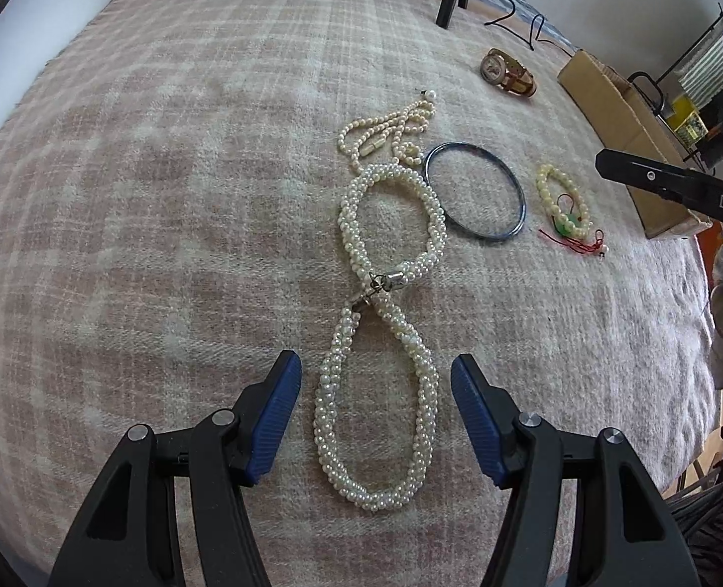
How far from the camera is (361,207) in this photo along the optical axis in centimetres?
14.6

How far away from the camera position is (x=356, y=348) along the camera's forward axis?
12.7cm

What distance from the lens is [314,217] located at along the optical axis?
0.14 m

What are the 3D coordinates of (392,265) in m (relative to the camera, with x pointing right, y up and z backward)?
(0.014, 0.013, -0.140)

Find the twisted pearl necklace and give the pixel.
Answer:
(379, 359)

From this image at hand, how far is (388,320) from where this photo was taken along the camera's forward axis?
130 millimetres

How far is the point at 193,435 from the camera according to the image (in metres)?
0.07

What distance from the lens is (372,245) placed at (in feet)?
0.46

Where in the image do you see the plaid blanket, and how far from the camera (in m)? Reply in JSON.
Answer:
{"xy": [173, 215], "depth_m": 0.123}

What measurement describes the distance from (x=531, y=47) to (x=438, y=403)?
0.49m

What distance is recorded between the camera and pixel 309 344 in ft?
0.41

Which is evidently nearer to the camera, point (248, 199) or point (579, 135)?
point (248, 199)

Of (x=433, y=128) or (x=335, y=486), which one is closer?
(x=335, y=486)

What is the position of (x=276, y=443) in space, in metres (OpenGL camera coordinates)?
(-0.026, -0.046, -0.083)

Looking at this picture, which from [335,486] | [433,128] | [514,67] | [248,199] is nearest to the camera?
[335,486]

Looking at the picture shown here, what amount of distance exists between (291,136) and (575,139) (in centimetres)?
27.2

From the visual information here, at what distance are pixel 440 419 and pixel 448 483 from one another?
1.29 inches

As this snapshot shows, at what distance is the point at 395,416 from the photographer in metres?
0.12

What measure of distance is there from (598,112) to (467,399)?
370 millimetres
